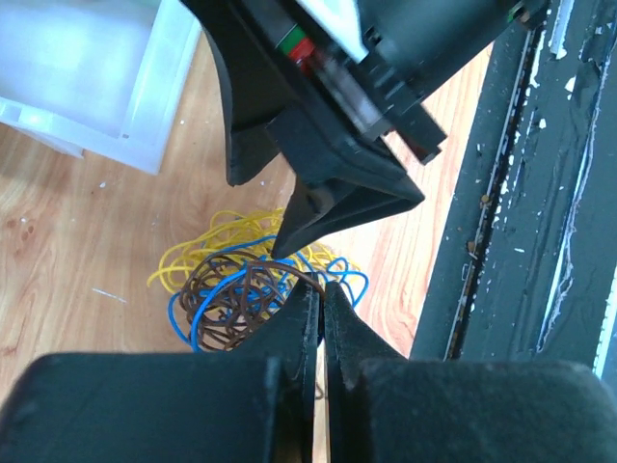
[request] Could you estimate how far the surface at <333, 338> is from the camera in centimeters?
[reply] 9.0 centimeters
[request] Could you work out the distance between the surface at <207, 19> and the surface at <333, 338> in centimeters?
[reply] 10.6 centimeters
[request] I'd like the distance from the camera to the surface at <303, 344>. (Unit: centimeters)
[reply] 8.7 centimeters
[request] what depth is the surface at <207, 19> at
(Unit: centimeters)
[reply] 13.2 centimeters
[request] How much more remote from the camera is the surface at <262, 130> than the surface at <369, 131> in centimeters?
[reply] 9.4 centimeters
